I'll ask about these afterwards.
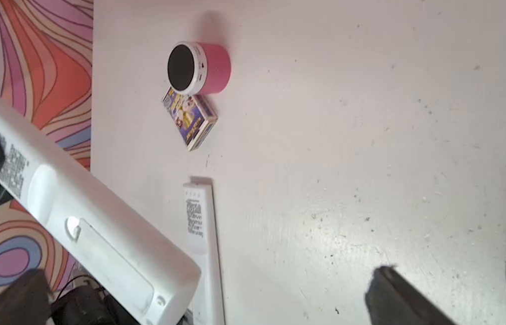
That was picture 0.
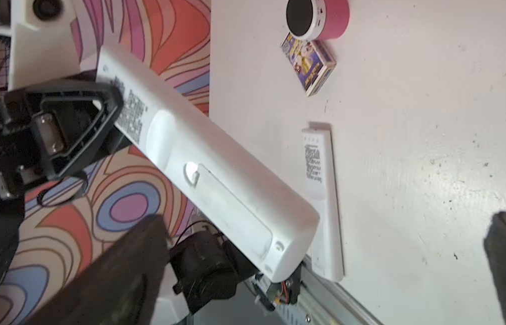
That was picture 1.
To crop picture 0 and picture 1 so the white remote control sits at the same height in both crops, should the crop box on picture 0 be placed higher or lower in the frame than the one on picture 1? Lower
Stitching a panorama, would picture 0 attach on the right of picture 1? Yes
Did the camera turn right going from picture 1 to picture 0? Yes
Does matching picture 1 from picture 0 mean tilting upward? No
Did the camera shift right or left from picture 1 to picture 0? Right
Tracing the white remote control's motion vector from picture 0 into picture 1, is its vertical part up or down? Up
